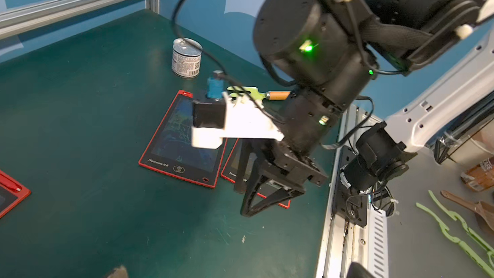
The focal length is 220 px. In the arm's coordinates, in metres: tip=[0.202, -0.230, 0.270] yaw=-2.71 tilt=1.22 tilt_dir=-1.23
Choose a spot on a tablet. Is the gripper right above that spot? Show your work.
Tablet: at (171, 155)
Going straight down, the gripper lands: below the image
Error right in the image ≈ -0.067 m
Error up in the image ≈ 0.238 m
Image right, in the arm's axes = (cos(yaw), sin(yaw)) = (cos(-2.71), sin(-2.71)) = (-0.908, -0.418)
Image up, in the arm's axes = (-sin(yaw), cos(yaw)) = (0.418, -0.908)
Move = error right · image right + error up · image up = -0.067 · (-0.908, -0.418) + 0.238 · (0.418, -0.908) = (0.160, -0.188) m
Target = tip + move = (0.202, -0.230) + (0.160, -0.188) = (0.362, -0.418) m
Distance to move = √(0.160² + (-0.188)²) = 0.247 m
Lined up (within 0.02 m)? 0.247 ≥ 0.02, so no
